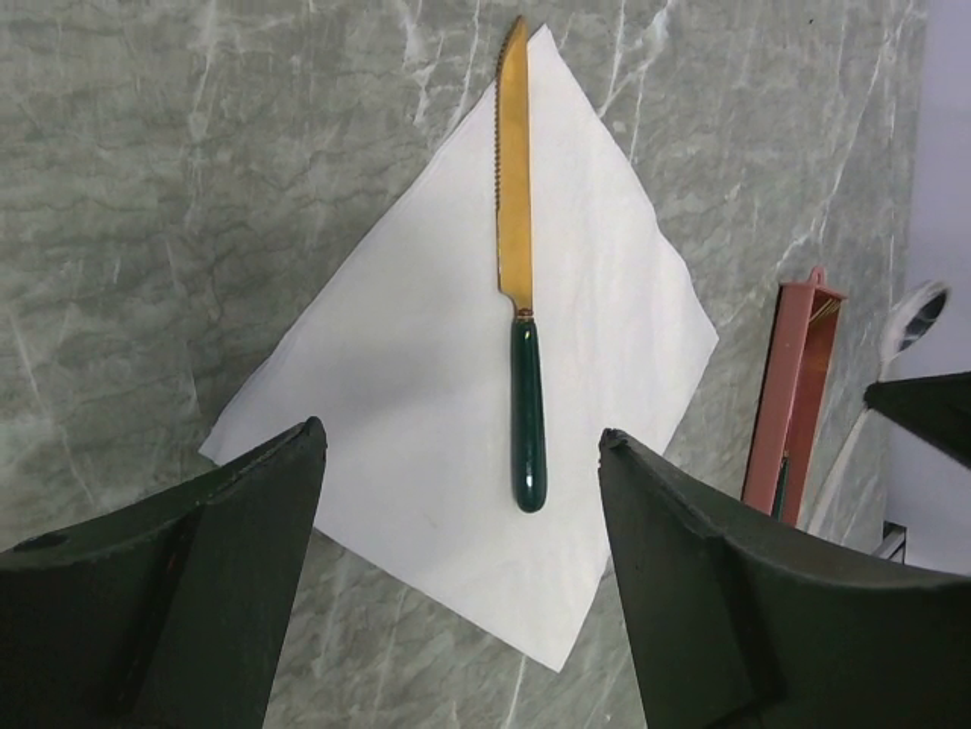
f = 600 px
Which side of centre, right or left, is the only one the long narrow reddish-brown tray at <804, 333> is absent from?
Left
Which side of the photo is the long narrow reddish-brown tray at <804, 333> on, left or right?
Right
